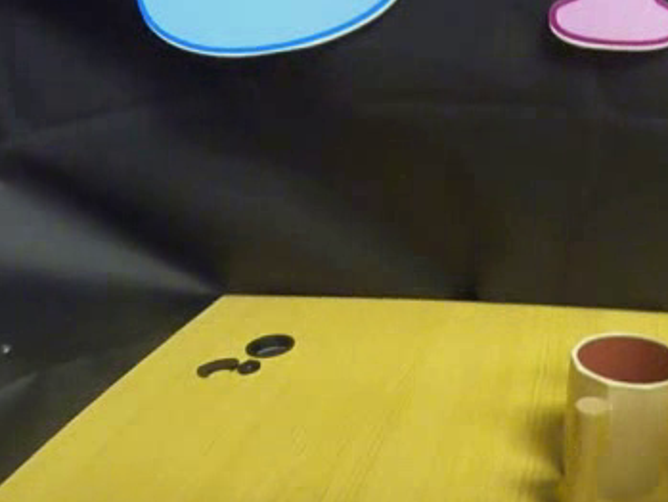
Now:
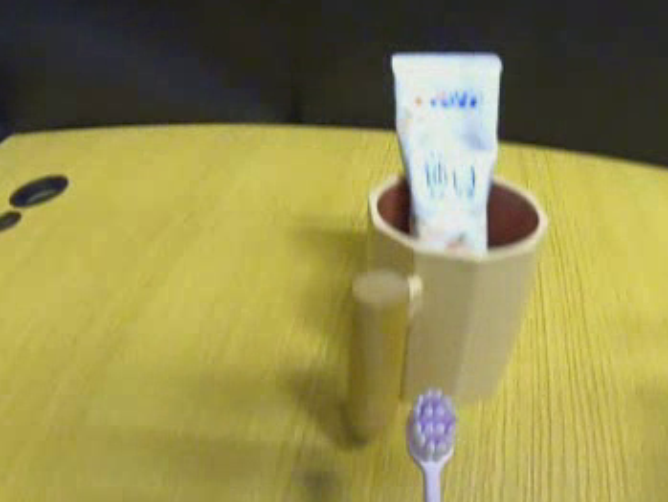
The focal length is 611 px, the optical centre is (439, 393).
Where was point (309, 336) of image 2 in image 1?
[521, 455]
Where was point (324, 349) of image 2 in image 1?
[535, 463]
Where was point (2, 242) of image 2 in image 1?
[249, 383]
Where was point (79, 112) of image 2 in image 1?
[286, 281]
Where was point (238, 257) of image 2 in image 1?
[453, 402]
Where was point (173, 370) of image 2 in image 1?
[420, 478]
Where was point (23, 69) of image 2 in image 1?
[236, 236]
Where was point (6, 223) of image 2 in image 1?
[248, 368]
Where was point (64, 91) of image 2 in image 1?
[279, 262]
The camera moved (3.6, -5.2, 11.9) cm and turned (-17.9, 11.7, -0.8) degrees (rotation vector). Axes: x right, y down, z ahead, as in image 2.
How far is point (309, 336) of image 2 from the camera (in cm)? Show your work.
Same point in image 1: (521, 455)
Lens distortion: too large to triangulate
Depth by eye ~ 31.7 cm
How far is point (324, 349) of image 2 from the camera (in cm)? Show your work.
Same point in image 1: (535, 463)
Lens distortion: too large to triangulate
Depth by eye ~ 31.2 cm
